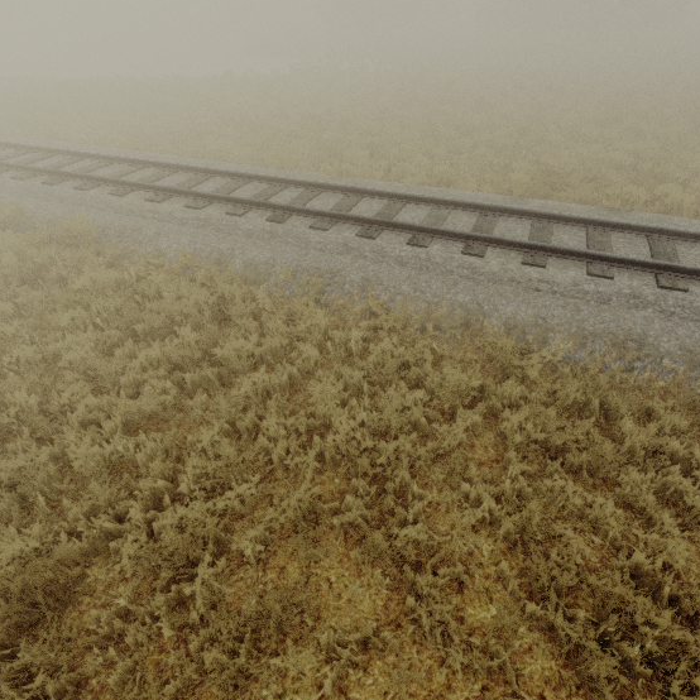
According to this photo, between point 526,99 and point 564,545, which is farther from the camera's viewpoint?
point 526,99

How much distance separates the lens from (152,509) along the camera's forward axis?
15.2 ft

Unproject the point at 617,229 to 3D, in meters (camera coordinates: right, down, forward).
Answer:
(5.38, -2.42, 7.99)

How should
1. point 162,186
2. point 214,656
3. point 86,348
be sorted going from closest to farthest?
point 214,656 < point 86,348 < point 162,186

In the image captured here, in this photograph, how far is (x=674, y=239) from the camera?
7.65m

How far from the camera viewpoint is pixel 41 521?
4596 millimetres

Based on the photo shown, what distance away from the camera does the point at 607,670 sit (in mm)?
3069

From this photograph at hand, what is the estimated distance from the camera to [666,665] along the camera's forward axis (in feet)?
10.8

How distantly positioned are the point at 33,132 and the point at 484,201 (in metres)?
18.5

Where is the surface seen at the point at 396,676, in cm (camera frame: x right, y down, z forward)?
(38, 265, 324)

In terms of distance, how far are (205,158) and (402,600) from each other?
1482cm

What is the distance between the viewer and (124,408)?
5.39 metres

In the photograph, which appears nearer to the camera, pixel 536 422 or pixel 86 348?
pixel 536 422

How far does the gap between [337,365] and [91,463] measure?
3.24 meters

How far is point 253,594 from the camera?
3895mm

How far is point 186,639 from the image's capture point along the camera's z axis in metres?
3.71

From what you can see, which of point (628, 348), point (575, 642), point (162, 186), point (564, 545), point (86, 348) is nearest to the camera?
point (575, 642)

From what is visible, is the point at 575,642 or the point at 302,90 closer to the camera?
the point at 575,642

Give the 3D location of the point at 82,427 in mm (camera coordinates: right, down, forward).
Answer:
(-3637, 1065, 5617)
